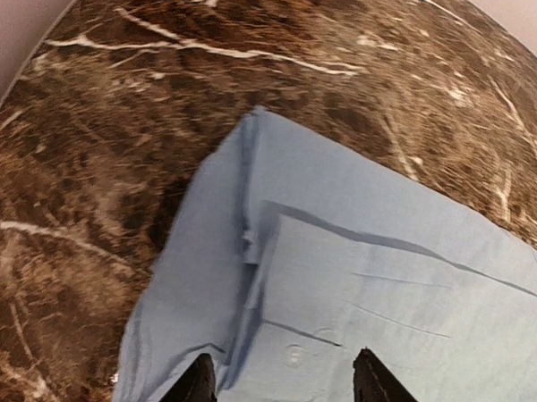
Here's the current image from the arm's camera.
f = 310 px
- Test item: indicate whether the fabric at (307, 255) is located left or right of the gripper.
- right
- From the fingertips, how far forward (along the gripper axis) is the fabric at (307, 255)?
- approx. 10 centimetres
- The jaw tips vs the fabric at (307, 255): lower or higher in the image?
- lower
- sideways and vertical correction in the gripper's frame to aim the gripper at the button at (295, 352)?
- 1 centimetre to the right, then 7 centimetres down
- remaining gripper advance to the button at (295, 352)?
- approx. 6 centimetres
